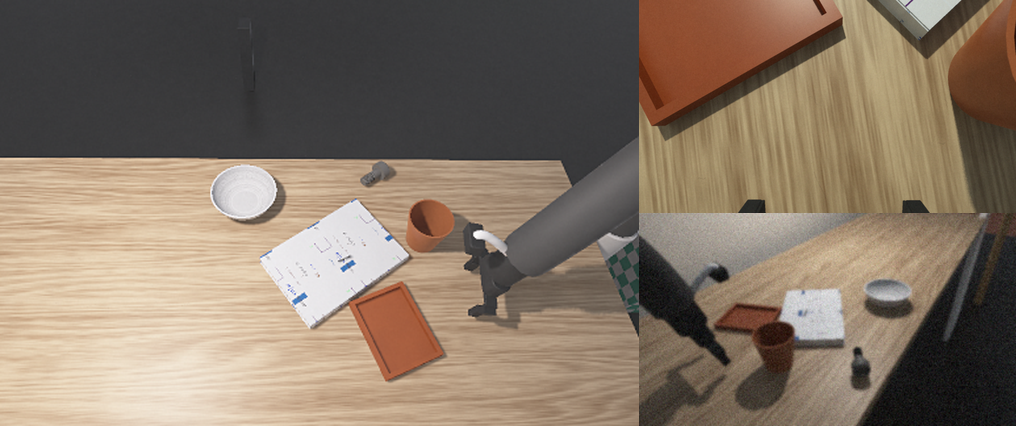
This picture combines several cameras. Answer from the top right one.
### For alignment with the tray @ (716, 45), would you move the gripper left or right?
left

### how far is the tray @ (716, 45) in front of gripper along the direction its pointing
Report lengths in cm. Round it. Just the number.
5

